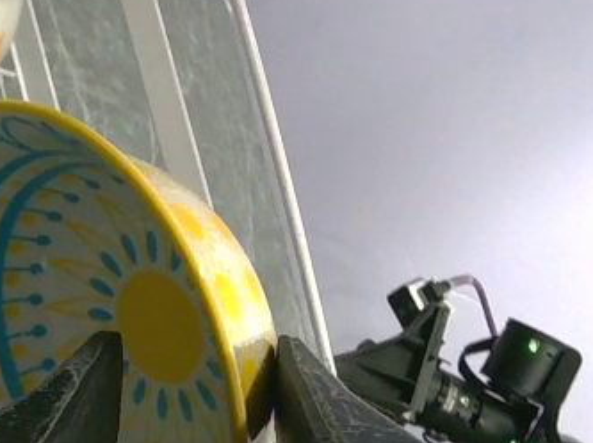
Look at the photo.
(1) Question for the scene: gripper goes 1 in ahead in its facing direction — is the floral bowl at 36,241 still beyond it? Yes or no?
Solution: yes
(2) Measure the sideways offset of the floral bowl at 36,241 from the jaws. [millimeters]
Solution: left: 48 mm
